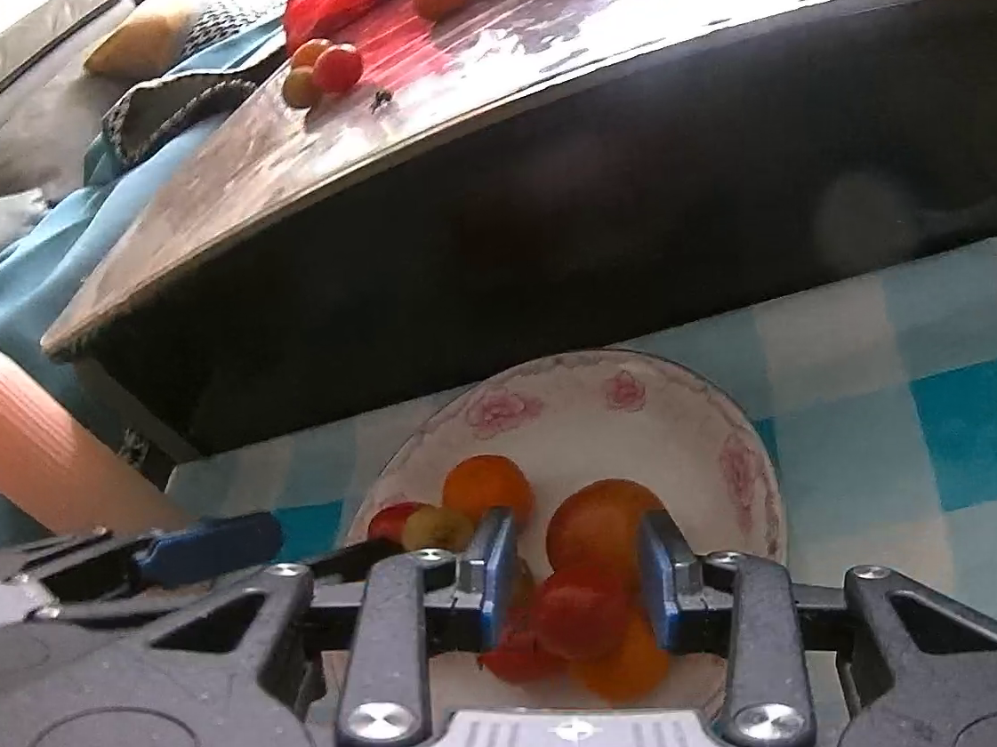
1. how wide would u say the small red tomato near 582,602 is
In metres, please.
0.030 m
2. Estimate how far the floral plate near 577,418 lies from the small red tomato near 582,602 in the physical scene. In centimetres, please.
9.9 cm
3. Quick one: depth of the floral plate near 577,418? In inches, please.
10.8 in
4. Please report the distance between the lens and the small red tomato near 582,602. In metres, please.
0.190 m
